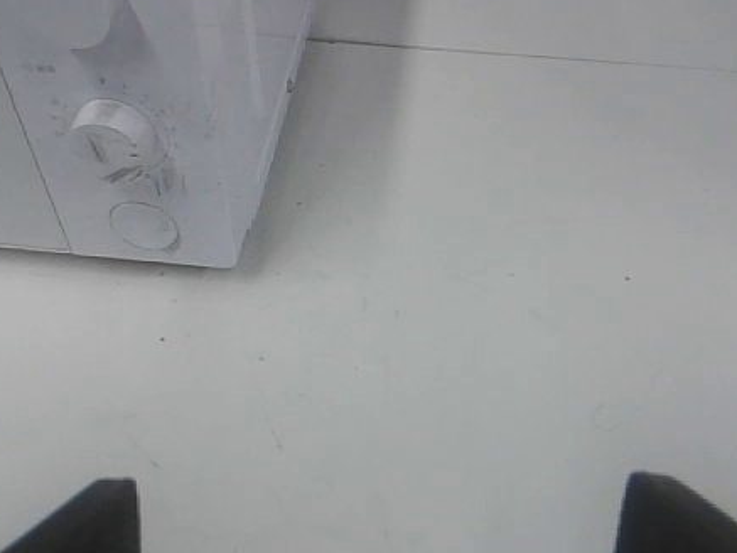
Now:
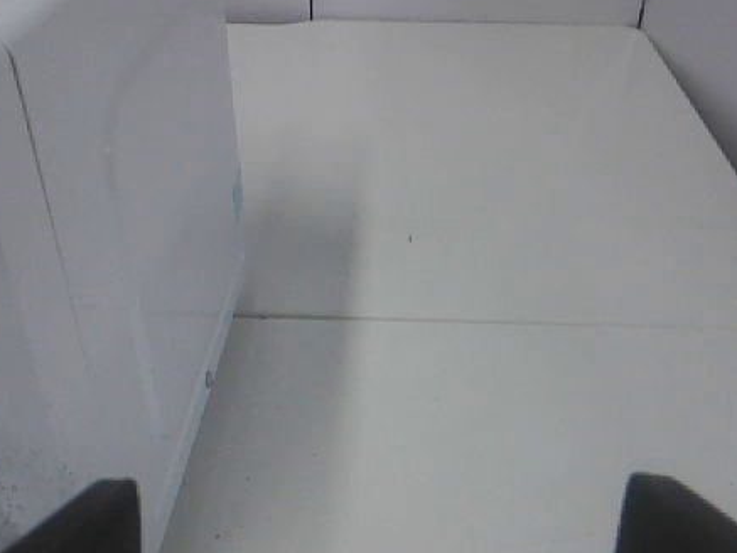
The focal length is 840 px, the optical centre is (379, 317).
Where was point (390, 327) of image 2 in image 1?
[441, 56]
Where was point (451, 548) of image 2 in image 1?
[476, 223]
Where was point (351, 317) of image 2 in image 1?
[407, 46]
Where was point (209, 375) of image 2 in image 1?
[290, 83]
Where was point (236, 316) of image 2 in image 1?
[310, 39]
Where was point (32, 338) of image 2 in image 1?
[194, 11]
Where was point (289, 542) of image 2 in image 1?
[353, 212]
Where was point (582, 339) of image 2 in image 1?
[606, 74]
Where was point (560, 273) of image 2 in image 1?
[596, 16]
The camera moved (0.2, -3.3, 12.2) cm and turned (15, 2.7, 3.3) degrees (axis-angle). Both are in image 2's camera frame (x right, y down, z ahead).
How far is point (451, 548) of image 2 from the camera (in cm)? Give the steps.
In image 1: (476, 223)
Lens distortion: small
With the camera's turn undone = (476, 223) rotated by (-15, -2.7, -3.3) degrees = (437, 440)
Disparity in y = 440 - 548 = -108 px
Pixels from centre = 440 - 317 = 123 px
Depth = (focal length * move down - pixels from centre * move ahead) / disparity = (840 * (-3.3) - 123 * 12.2) / (-108) = (-2772 - 1500.6) / (-108) = -4272.6 / (-108) = 39.6 cm
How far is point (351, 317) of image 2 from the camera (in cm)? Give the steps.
In image 1: (407, 46)
Lens distortion: small
With the camera's turn undone = (407, 46) rotated by (-15, -2.7, -3.3) degrees = (358, 275)
Disparity in y = 275 - 317 = -42 px
Pixels from centre = 275 - 317 = -42 px
Depth = (focal length * move down - pixels from centre * move ahead) / disparity = (840 * (-3.3) - (-42) * 12.2) / (-42) = (-2772 - (-512.4)) / (-42) = -2259.6 / (-42) = 53.8 cm
